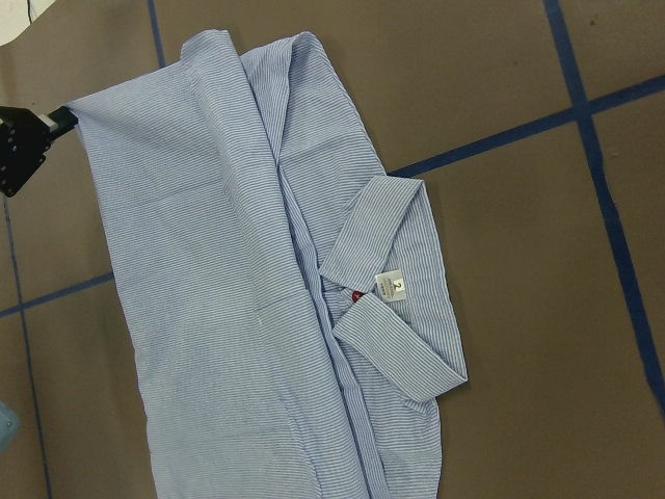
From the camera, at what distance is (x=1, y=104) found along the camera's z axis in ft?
2.475

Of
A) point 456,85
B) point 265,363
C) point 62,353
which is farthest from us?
point 62,353

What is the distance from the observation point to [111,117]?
0.572 metres

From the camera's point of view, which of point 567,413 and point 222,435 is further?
point 222,435

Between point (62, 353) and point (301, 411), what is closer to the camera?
point (301, 411)

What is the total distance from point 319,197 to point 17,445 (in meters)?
0.672

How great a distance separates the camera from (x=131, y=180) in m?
0.578

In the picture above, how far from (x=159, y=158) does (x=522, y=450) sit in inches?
18.51

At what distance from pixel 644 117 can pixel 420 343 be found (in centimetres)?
22.8

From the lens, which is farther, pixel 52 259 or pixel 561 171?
pixel 52 259

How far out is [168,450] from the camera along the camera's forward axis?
0.543 metres

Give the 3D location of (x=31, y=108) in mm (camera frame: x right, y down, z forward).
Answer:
(-447, -206, 708)

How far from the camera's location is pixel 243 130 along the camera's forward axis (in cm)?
48.5

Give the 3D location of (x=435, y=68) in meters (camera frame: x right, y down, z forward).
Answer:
(0.083, -0.146, 0.389)

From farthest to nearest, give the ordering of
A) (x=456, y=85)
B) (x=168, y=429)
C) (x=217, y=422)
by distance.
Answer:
(x=168, y=429)
(x=217, y=422)
(x=456, y=85)

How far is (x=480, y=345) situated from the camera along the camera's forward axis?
379 millimetres

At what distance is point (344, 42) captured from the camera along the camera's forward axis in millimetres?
433

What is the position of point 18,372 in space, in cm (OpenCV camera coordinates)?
(-49.0, 19.4, 74.4)

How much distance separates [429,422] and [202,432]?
25.6 centimetres

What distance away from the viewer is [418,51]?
396 millimetres

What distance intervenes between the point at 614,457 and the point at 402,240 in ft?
0.714

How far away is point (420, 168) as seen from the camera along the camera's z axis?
0.398 m

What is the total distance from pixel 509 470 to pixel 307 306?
214mm
